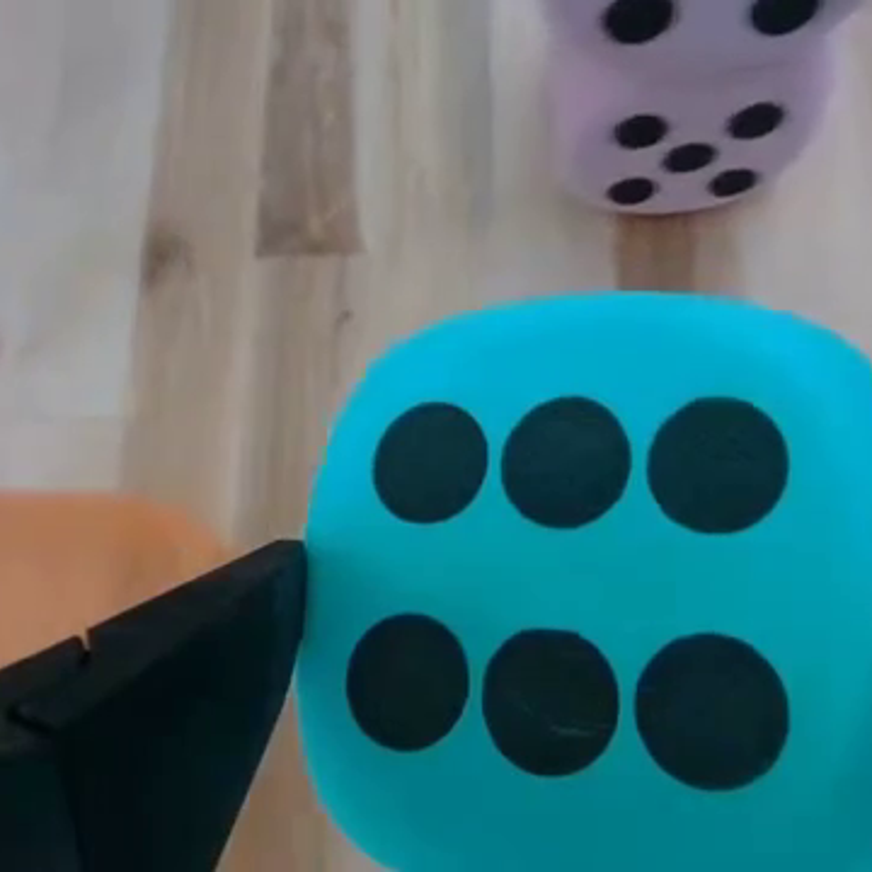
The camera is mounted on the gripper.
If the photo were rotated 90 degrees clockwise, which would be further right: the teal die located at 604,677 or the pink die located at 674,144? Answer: the pink die
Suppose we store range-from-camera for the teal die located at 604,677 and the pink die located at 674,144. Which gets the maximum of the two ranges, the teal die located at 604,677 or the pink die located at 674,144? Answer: the pink die
